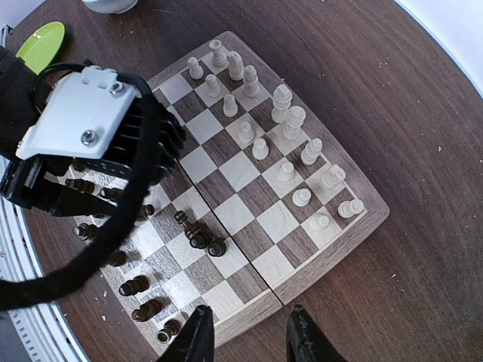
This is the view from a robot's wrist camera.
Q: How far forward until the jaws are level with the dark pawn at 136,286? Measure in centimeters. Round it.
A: It's 9 cm.
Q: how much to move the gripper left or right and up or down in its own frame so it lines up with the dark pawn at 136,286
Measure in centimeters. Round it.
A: Go 10 cm to the left and 9 cm down.
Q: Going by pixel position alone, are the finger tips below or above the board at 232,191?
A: The finger tips appear below the board at 232,191 in the camera image.
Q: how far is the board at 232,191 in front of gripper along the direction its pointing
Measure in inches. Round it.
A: Around 6 in to go.
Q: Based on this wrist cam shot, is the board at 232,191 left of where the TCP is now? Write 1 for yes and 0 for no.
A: 1
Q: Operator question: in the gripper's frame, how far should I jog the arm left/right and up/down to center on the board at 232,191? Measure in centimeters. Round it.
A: Aligning the claw with the board at 232,191 in the end effector's frame takes 1 cm to the left and 2 cm down.
